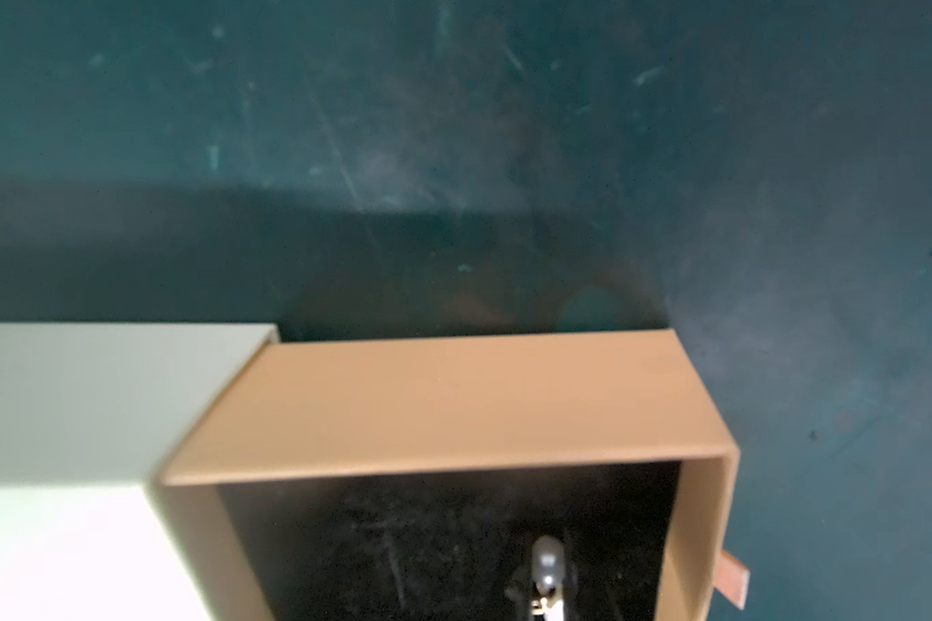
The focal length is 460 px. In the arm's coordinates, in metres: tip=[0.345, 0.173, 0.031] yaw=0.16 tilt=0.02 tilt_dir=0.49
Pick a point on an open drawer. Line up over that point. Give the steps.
Open drawer: at (439, 408)
Where the gripper would land: (532, 563)
Gap right in the picture ≈ -0.016 m
Gap up in the picture ≈ 0.041 m
Picture right, in the arm's axes = (cos(yaw), sin(yaw)) = (cos(0.16), sin(0.16)) = (0.987, 0.159)
Picture up, in the arm's axes = (-sin(yaw), cos(yaw)) = (-0.159, 0.987)
Move = gap right × picture right + gap up × picture up = -0.016 × (0.987, 0.159) + 0.041 × (-0.159, 0.987) = (-0.022, 0.038) m
New position = tip + move = (0.345, 0.173) + (-0.022, 0.038) = (0.323, 0.211) m
Distance to move = √((-0.022)² + 0.038²) = 0.044 m
Lined up before moving (within 0.02 m)? 0.044 ≥ 0.02, so no
